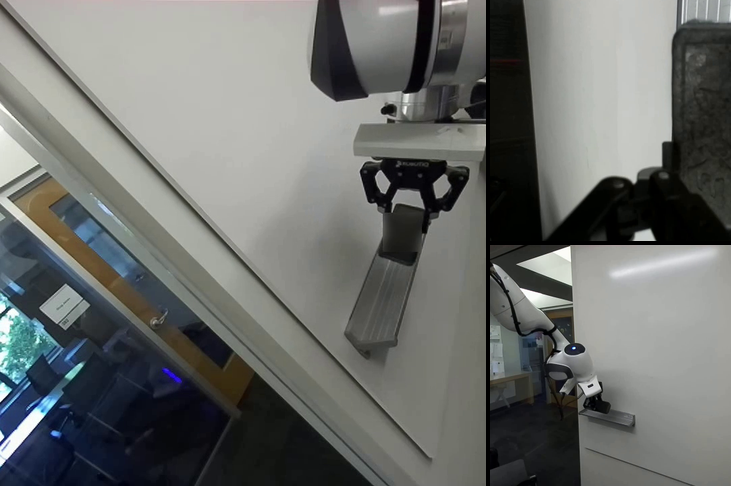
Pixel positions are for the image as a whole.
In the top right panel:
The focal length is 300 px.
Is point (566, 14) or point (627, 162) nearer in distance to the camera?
point (627, 162)

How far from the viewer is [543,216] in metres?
1.25

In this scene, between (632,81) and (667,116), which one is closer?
(667,116)

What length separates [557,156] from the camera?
0.94 metres

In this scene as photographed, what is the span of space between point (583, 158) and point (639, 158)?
28.0cm

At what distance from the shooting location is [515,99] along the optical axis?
1.19 meters

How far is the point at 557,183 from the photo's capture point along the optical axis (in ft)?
3.17

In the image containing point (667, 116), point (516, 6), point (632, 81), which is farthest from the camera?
point (516, 6)

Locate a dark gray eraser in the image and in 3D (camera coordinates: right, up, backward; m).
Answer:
(725, 99), at (0.054, 0.010, -0.133)

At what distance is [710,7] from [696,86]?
0.13 meters

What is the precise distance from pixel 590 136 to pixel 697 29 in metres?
0.54

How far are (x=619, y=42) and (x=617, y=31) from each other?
2.0 cm

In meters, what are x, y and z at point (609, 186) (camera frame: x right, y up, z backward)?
(0.000, -0.026, -0.115)

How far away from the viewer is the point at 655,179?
4.71 inches

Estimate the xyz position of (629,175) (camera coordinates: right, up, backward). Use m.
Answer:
(0.033, -0.093, -0.498)

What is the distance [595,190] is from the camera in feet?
0.38

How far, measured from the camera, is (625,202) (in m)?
0.11

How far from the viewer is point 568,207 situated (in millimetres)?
869
